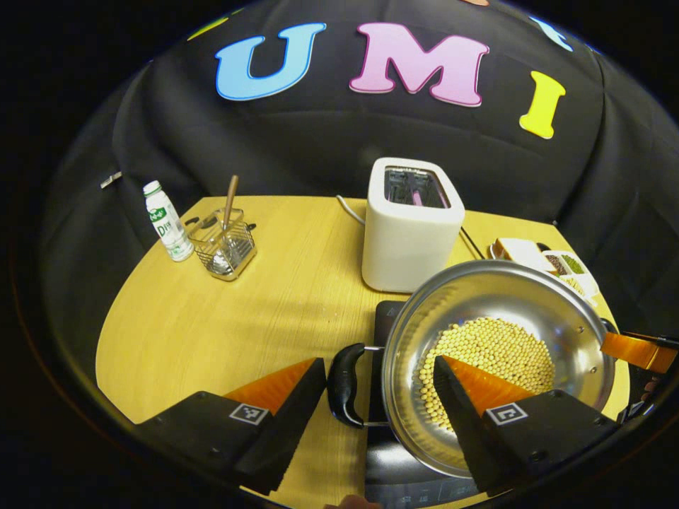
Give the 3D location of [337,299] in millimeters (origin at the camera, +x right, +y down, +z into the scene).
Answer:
(-5, 79, 353)

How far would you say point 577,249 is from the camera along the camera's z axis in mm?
528

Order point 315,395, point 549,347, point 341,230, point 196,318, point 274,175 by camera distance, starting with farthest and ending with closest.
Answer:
point 274,175, point 341,230, point 196,318, point 549,347, point 315,395

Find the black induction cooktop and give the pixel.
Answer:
[394,466]

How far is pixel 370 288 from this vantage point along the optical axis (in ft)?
1.21

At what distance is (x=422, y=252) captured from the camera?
0.27 metres

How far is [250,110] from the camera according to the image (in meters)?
0.50

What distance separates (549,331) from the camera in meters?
0.18

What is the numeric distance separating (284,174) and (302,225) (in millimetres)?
278

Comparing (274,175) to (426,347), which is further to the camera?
(274,175)

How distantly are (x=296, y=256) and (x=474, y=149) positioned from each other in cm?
58.0

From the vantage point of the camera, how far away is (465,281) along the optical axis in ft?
0.68

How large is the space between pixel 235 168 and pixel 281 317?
589 millimetres

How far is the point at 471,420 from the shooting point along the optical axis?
61mm

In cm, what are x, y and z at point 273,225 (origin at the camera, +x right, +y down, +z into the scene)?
(-15.6, -7.6, 51.6)

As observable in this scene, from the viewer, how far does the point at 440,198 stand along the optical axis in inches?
11.14

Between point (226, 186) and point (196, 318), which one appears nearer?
point (196, 318)

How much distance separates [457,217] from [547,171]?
65.7 centimetres
